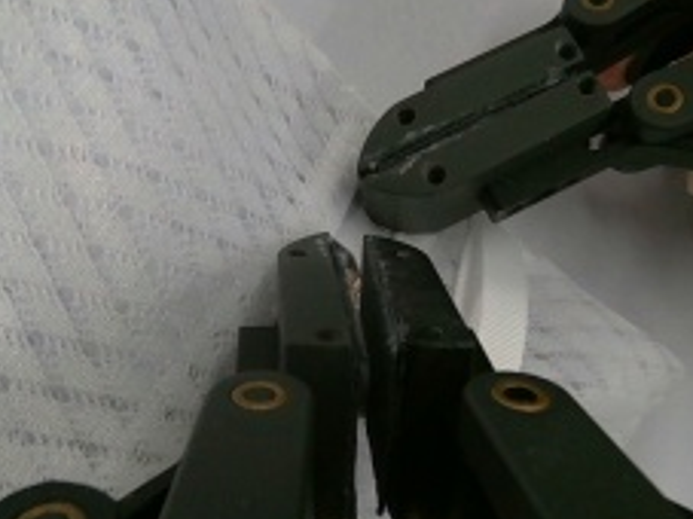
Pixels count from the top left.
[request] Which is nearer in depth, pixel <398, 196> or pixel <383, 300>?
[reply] pixel <383, 300>
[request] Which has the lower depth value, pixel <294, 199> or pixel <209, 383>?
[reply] pixel <209, 383>
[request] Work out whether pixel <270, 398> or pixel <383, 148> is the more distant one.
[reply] pixel <383, 148>
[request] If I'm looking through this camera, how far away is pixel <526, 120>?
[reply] 10.8 centimeters
